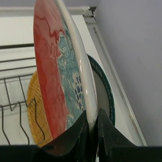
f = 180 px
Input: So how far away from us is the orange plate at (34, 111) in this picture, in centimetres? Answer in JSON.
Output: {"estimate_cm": 35.0}
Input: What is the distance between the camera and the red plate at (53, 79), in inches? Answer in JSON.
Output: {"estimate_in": 9.7}
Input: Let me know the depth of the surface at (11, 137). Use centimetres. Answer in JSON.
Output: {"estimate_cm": 37.4}
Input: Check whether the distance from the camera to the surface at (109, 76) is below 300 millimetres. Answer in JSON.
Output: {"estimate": false}
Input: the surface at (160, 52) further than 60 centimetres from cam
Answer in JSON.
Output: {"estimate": false}
